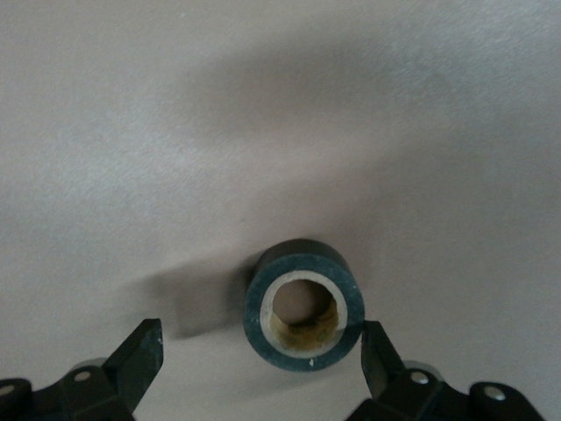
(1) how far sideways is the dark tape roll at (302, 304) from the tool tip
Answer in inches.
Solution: It comes to 0.7 in to the right.
